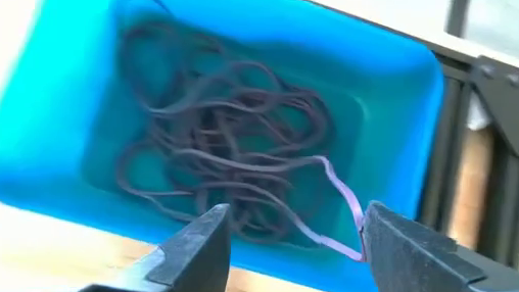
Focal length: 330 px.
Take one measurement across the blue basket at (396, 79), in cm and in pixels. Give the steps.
Actual size ~ 18.8 cm
Opposite edges: (17, 62), (424, 172)
Size in pixels = sqrt((424 - 17)**2 + (172 - 62)**2) = 422 px
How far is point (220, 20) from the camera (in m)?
0.19
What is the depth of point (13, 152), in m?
0.14
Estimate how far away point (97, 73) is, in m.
0.19
